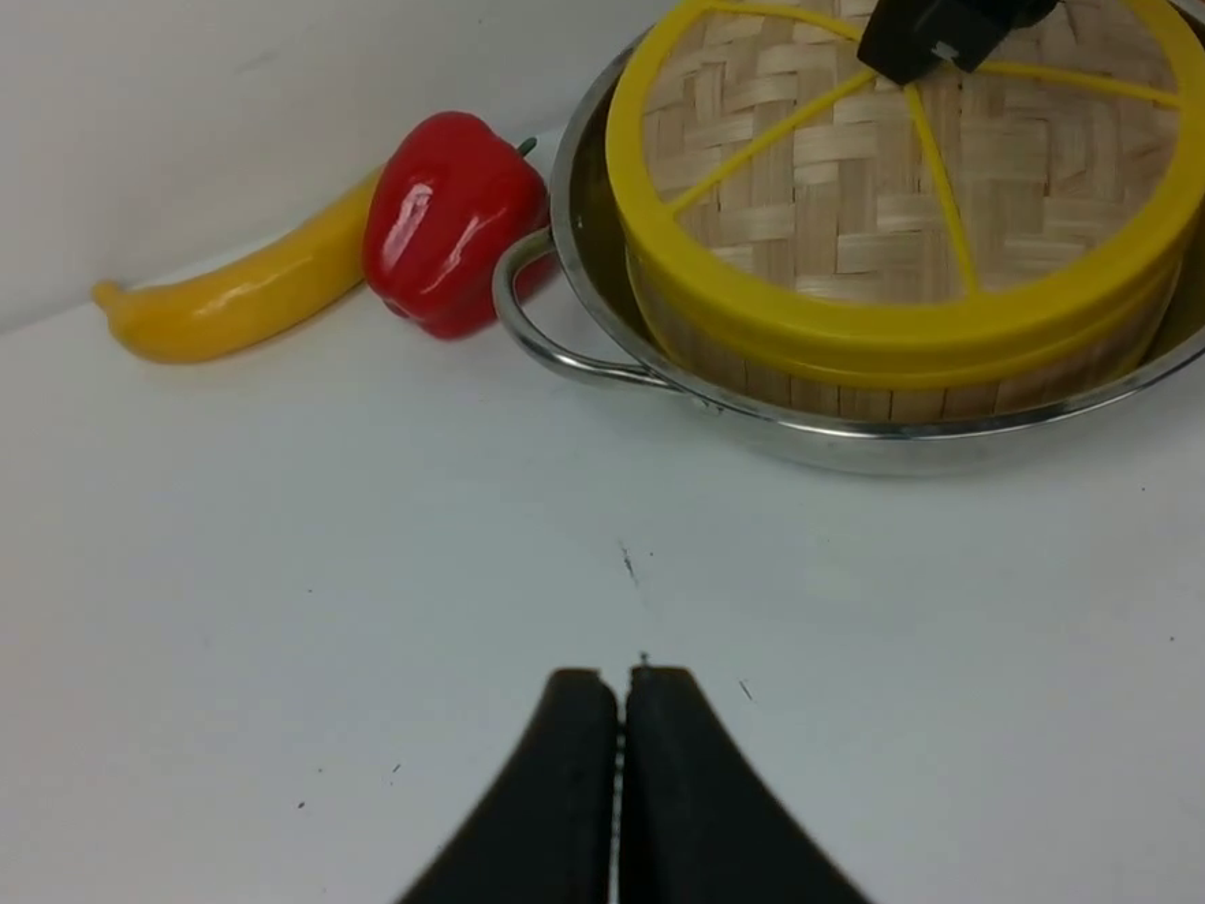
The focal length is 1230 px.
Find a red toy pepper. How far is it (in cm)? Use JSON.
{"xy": [451, 219], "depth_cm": 51.7}
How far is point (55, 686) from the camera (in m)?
0.486
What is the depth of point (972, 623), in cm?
43.5
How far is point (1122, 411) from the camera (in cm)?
47.8
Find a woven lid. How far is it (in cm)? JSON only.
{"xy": [875, 204], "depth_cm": 42.5}
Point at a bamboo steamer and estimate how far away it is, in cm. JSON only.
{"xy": [916, 388], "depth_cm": 41.7}
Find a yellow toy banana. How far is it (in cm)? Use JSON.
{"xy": [231, 301], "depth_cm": 55.3}
